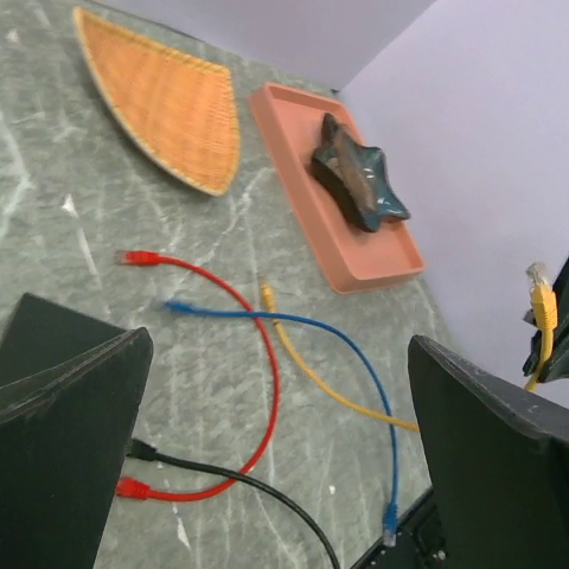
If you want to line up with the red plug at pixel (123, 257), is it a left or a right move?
left

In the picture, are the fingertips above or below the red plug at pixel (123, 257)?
below

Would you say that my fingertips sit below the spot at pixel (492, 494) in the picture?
no

